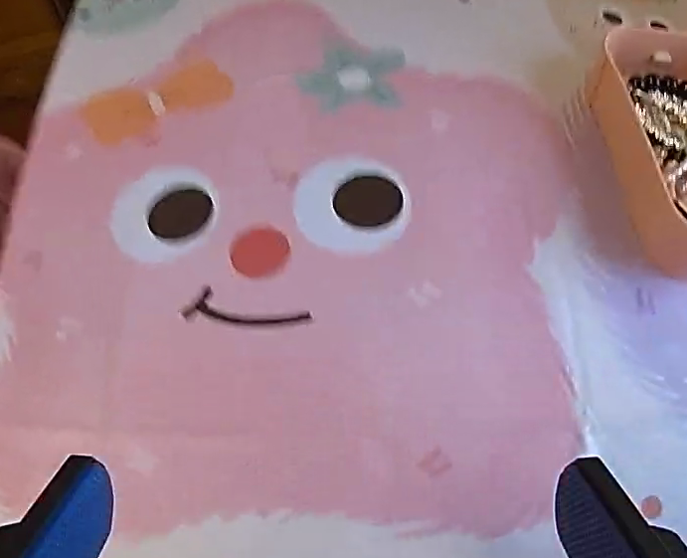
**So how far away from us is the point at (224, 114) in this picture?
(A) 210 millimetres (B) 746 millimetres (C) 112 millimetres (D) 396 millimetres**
D

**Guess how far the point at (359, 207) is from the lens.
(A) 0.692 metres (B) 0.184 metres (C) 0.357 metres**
C

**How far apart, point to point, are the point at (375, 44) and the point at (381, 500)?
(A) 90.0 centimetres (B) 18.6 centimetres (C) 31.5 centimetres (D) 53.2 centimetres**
C

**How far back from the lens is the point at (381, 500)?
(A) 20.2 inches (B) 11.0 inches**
B

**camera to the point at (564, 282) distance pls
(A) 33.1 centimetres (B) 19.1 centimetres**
A

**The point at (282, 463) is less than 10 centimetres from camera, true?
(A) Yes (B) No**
B

